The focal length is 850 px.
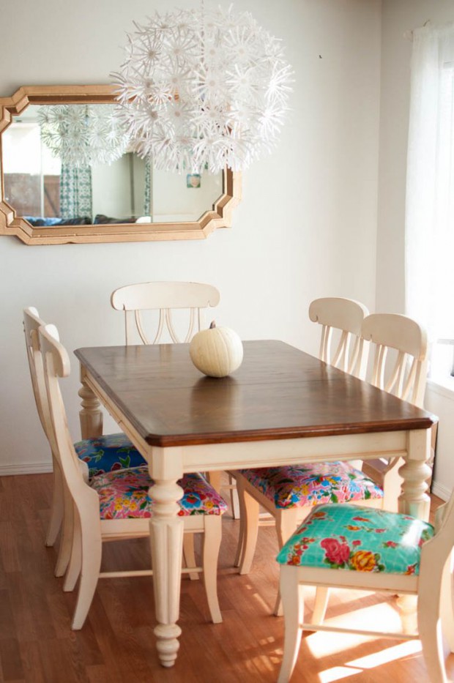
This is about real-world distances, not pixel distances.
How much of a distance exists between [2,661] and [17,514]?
4.25 ft

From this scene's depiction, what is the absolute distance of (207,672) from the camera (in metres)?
2.39

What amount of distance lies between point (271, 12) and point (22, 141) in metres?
1.42

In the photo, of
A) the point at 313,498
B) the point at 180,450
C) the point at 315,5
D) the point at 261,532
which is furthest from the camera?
the point at 315,5

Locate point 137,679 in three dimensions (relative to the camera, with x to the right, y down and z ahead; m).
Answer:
(-0.25, 0.93, 2.35)

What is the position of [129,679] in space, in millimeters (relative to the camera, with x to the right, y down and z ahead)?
(-268, 935, 2354)

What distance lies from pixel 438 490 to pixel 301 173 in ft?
5.81

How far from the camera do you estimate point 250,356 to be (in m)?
3.41

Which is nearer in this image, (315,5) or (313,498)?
(313,498)

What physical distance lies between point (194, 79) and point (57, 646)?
5.71 feet

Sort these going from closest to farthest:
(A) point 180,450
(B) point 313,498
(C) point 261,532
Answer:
(A) point 180,450
(B) point 313,498
(C) point 261,532

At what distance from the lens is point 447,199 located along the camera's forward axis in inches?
149

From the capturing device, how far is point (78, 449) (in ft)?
10.2

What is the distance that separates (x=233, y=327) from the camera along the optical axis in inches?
177

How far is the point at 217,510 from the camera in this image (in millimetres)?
2557

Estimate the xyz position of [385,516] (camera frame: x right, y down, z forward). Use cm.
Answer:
(43, 47, 230)

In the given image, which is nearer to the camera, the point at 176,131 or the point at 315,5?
the point at 176,131

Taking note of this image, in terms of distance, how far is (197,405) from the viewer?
253 centimetres

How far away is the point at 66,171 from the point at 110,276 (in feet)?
1.82

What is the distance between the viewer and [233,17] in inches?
102

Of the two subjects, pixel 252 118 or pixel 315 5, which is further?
pixel 315 5

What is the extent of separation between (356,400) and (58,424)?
2.96 ft

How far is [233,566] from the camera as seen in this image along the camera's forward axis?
3.14 metres
